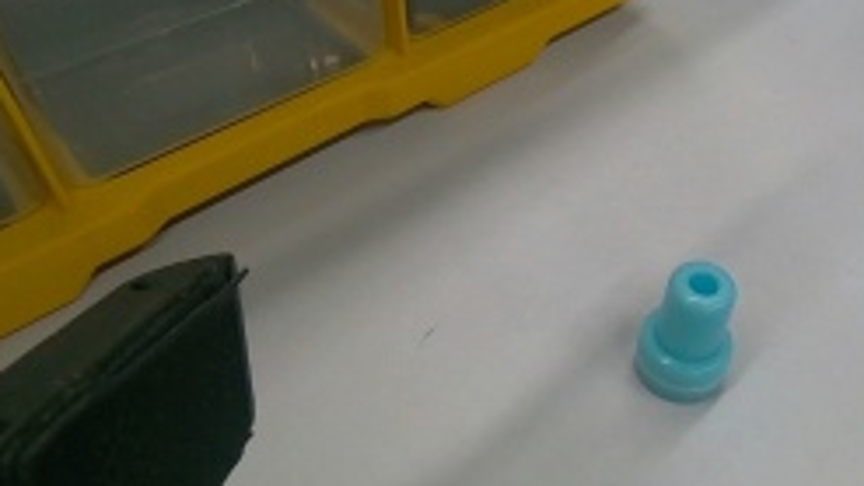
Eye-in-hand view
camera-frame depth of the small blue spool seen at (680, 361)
I'd say 0.204 metres.
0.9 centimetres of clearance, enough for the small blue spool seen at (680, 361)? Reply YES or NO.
NO
